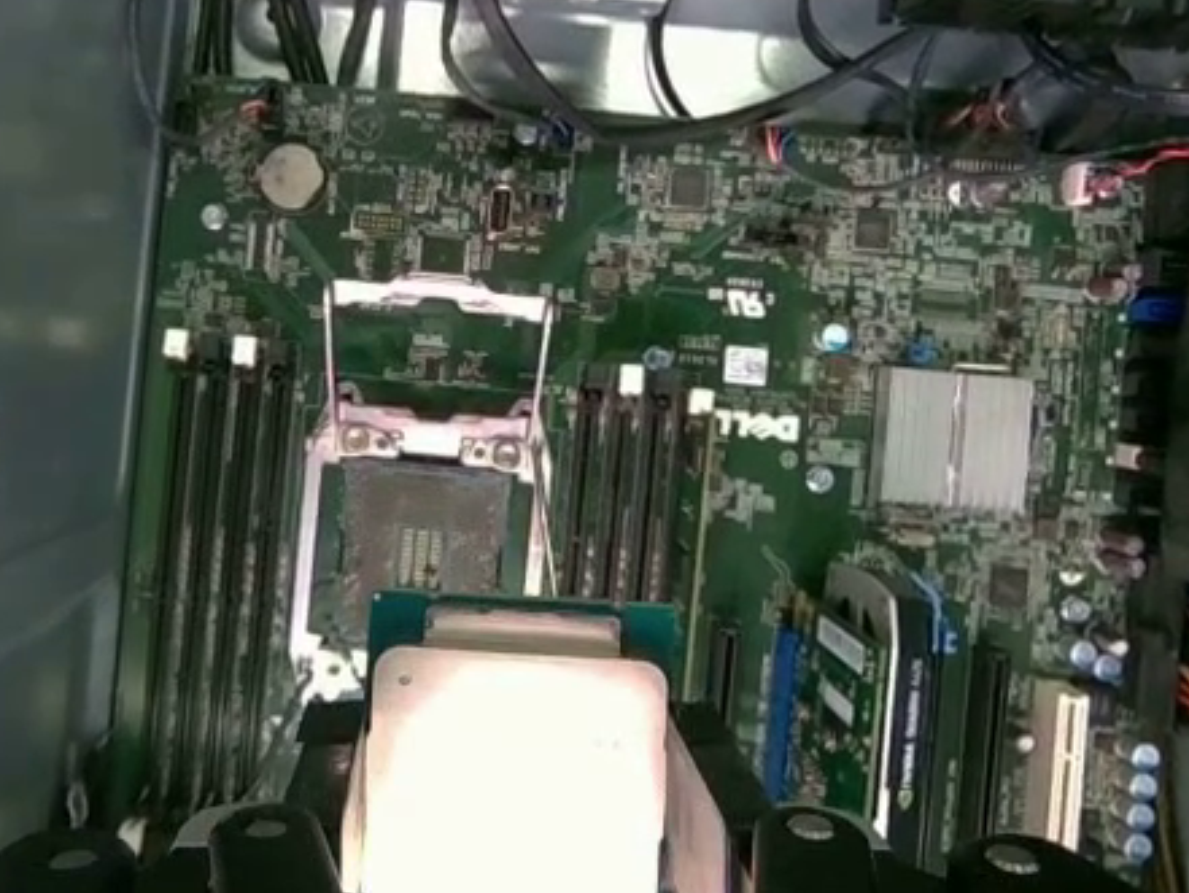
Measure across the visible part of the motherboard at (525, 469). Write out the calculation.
Actual size: about 30.0 cm
Opposite edges: (142, 443), (1110, 509)
Apparent size = sqrt((1110 - 142)^2 + (509 - 443)^2) = 970 px
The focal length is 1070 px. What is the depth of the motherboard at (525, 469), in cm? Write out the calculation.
Depth = focal length * actual size / apparent size = 1070 * 30.0 / 970 = 33.1 cm
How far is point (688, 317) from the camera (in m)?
0.331
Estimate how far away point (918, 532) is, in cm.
32.6
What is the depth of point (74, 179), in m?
0.257
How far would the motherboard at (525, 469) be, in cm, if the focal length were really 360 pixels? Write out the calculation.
Depth = focal length * actual size / apparent size = 360 * 30.0 / 970 = 11.1 cm
